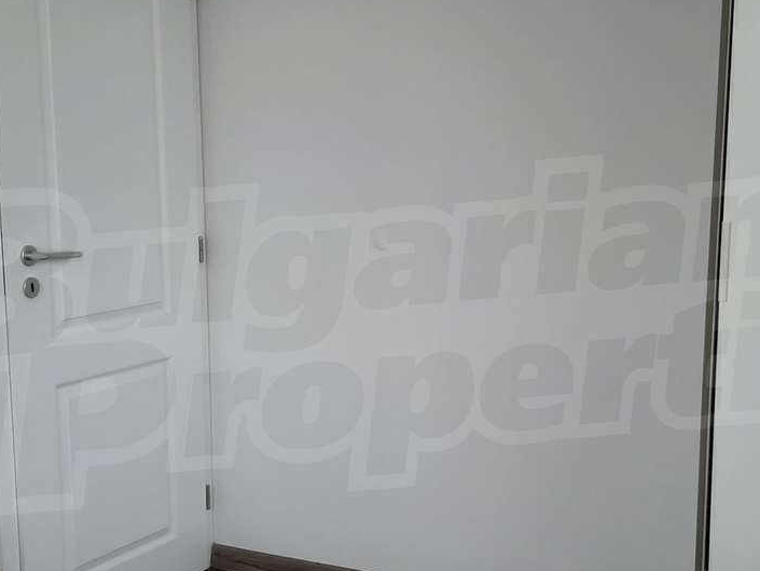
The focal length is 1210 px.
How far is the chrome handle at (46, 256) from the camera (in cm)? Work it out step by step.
Edges: (19, 256), (82, 256)
Physical size ≈ 16.3 cm
Size in pixels = 82 - 19 = 63 px
Depth = focal length · physical size / size in pixels = 1210 · 16.3 / 63 = 313.1 cm
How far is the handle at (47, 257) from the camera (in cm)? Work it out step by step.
Edges: (19, 256), (82, 256)
Physical size ≈ 16.2 cm
Size in pixels = 82 - 19 = 63 px
Depth = focal length · physical size / size in pixels = 1210 · 16.2 / 63 = 311.1 cm
